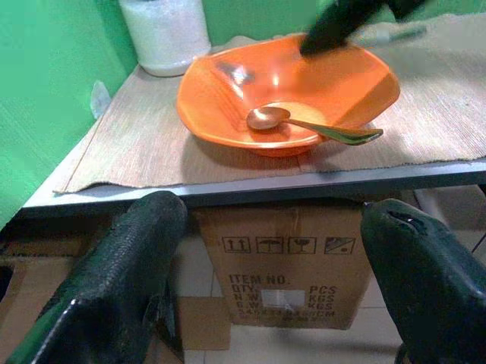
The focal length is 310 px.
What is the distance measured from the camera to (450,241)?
0.223ft

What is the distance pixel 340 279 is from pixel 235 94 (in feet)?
1.390

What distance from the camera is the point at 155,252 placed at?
0.245ft

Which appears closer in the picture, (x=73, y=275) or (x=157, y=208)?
(x=73, y=275)

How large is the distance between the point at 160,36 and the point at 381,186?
1.020ft

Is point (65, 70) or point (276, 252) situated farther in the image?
point (276, 252)

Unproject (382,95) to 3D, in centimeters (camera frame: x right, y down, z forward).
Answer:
(11.4, -7.2, 25.7)

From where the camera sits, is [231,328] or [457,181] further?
[231,328]

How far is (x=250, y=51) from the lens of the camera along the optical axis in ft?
1.092

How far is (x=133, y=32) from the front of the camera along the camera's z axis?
383 millimetres

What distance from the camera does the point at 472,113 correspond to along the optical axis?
322mm

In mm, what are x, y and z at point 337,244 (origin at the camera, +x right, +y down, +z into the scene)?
(147, 101, 500)

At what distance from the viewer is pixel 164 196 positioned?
0.092 meters

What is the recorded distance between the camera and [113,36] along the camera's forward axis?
1.266ft

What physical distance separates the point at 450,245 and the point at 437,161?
244 mm

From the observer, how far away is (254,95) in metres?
0.336

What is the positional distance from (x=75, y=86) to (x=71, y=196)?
12.7cm

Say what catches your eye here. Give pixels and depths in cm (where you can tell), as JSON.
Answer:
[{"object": "golden spoon", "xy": [303, 124]}, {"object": "table", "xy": [282, 166], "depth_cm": 27.7}]
